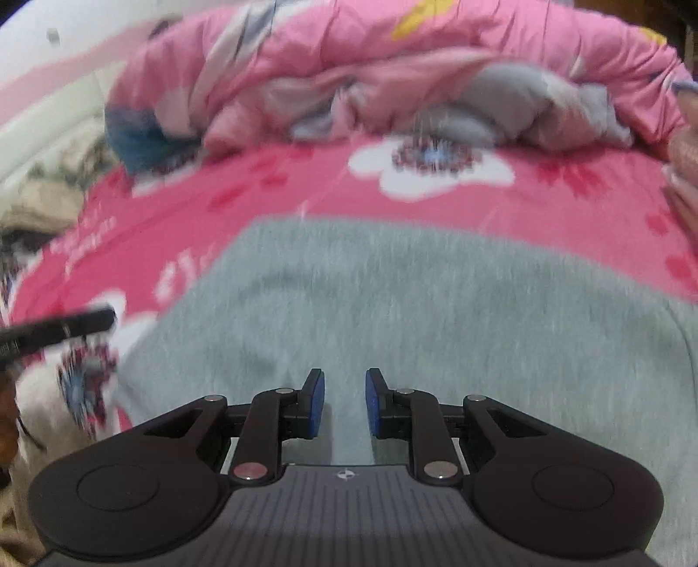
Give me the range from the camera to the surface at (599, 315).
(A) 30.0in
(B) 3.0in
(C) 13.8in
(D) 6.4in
(D) 6.4in
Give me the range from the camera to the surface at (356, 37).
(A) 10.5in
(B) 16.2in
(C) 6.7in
(B) 16.2in
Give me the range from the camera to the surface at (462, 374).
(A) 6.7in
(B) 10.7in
(A) 6.7in
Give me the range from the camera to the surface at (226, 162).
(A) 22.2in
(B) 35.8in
(A) 22.2in
